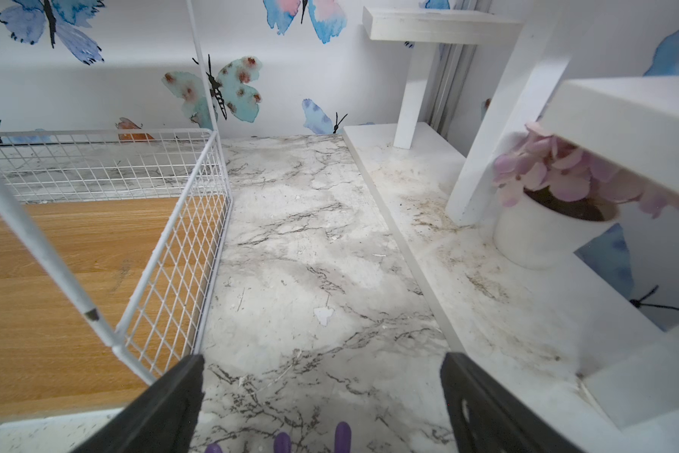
Is the purple handle @ (341, 430) on the gripper's right or left side? Tell me briefly.
Looks like right.
The purple handle @ (341, 430) — how far ahead of the fingertips along the approach axis? Tell me briefly.
1.1 cm from the fingertips.
How much up or down, in end-effector terms, separates the jaws' aim from the purple handle @ (341, 430)? Tell me briefly.
Nudge it 5.9 cm down.
